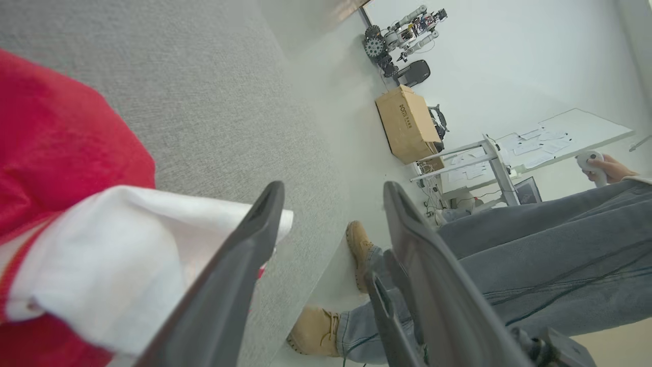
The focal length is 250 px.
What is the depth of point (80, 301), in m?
0.076
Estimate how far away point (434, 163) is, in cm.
282.7
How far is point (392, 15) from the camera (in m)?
3.357
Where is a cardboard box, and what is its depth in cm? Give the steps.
Pixel: (408, 125)
Endpoints: (394, 88), (421, 158)
Size in pixels = √((421 − 394)² + (158 − 88)²) = 75 px
Physical size ≈ 67.1 cm
Distance from the camera = focal length × physical size ÷ size in pixels = 250 × 67.1 ÷ 75 = 223.7 cm
